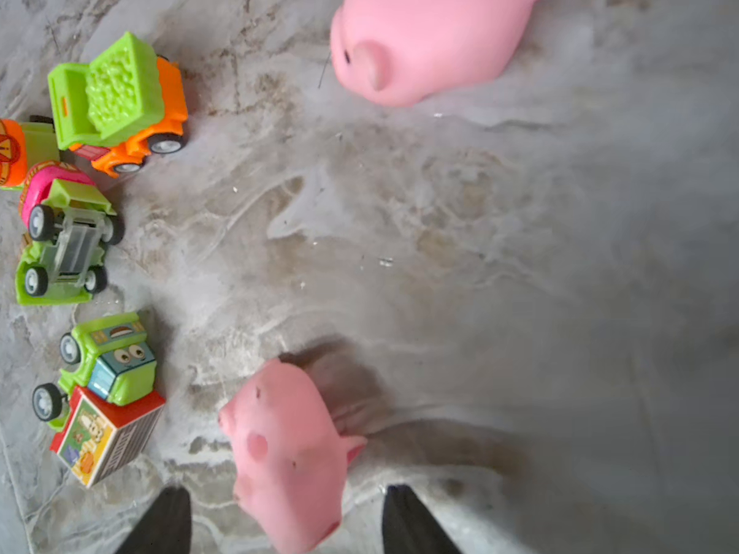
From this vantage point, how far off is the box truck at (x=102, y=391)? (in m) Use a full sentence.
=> The distance from the camera to the box truck at (x=102, y=391) is 0.130 m.
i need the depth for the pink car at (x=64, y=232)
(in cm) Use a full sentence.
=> Looking through the camera, the pink car at (x=64, y=232) is about 13.6 cm away.
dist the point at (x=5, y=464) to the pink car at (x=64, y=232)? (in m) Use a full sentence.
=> The direct distance between the point at (x=5, y=464) and the pink car at (x=64, y=232) works out to 0.151 m.
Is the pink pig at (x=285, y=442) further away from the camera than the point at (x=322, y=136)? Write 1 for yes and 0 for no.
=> 0
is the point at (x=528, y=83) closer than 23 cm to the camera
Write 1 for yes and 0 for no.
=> 1
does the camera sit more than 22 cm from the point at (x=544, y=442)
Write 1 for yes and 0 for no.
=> 0
